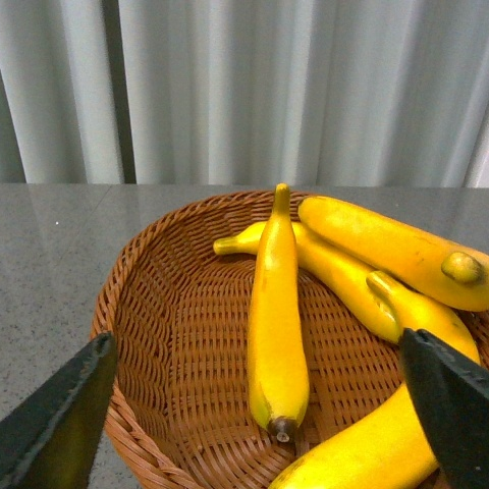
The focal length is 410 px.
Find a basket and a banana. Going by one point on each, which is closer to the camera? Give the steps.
Basket: pixel (174, 300), depth: about 35.2 cm
Banana: pixel (450, 272), depth: about 20.2 cm
Compare the depths: 20.2 < 35.2
Closer: banana
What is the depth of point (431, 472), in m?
0.19
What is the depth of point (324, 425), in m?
0.25
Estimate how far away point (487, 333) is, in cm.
25.1
